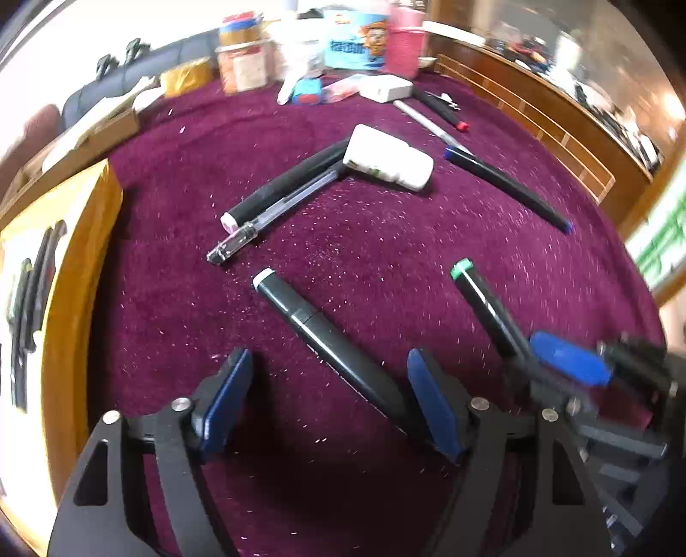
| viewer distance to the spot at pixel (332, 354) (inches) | 4.5 |
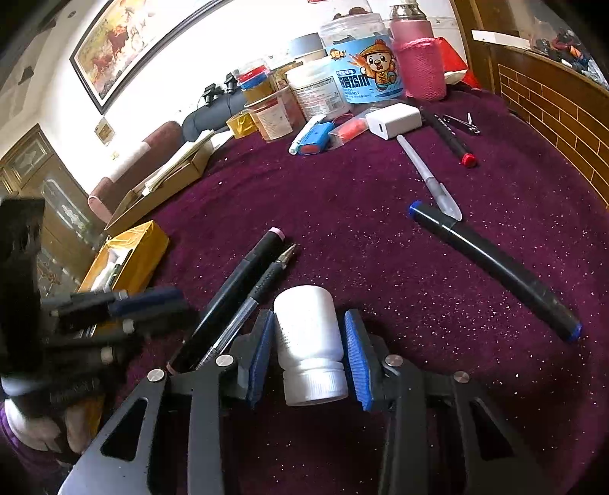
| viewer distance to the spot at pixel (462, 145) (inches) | 6.7 |
